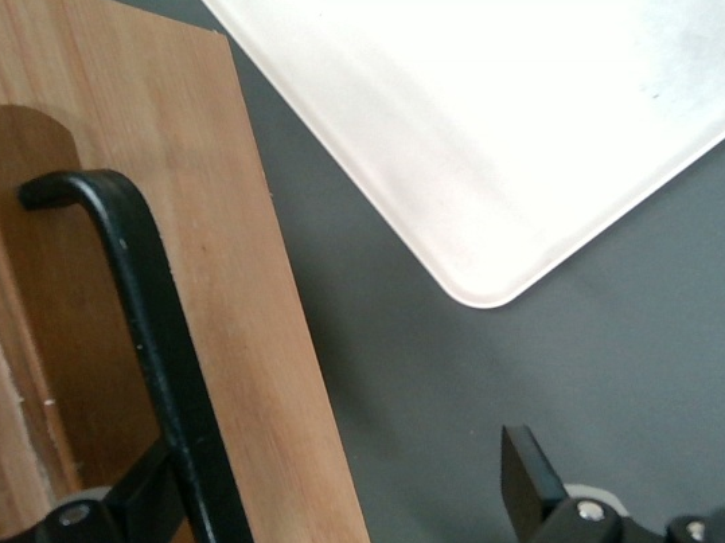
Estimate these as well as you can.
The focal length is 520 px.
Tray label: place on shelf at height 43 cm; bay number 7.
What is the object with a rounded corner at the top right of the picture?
A flat white tray or board
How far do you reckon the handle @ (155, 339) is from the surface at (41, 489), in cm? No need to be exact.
5 centimeters
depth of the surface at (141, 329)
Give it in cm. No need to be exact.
12 centimeters
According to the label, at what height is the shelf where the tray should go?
43 cm
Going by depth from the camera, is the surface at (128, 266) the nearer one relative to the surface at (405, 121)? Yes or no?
Yes
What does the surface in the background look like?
Plain, smooth and dark grey
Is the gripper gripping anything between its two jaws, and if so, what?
No, its jaws are apart and empty
